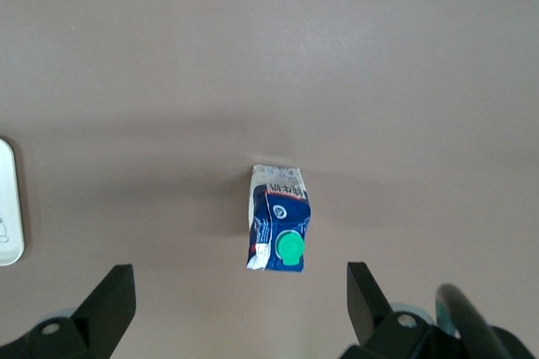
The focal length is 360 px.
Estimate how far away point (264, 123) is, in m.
0.576
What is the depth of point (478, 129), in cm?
58.4
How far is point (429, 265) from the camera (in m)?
0.624
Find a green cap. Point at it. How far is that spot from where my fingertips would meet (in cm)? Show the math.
Where the fingertips would meet: at (240, 269), depth ≈ 16.4 cm
Green cap: at (290, 243), depth ≈ 39.9 cm
Ahead = object depth - fingertip depth = 39.9 - 16.4 = 23.5 cm
Right of the fingertips ≈ 4.0 cm
Down from the fingertips ≈ 5.7 cm
Straight-line distance = sqrt(ahead^2 + right^2 + down^2) = sqrt(23.5^2 + 4.0^2 + 5.7^2) = 24.5 cm
